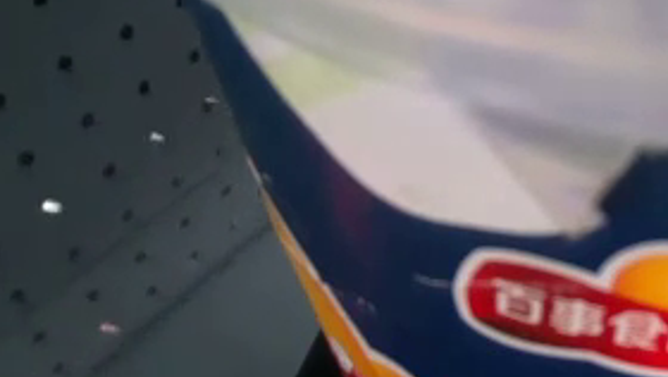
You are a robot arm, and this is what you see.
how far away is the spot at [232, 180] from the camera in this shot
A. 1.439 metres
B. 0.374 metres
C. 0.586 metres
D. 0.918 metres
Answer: B
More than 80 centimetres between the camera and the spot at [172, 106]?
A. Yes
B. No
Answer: B
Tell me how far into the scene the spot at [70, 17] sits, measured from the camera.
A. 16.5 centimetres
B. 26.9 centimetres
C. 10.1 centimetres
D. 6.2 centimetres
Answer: B
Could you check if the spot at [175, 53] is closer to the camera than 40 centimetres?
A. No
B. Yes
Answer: B
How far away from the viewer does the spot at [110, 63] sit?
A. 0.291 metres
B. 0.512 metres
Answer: A
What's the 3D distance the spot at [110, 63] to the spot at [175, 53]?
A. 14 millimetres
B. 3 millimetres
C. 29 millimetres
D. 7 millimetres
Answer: C
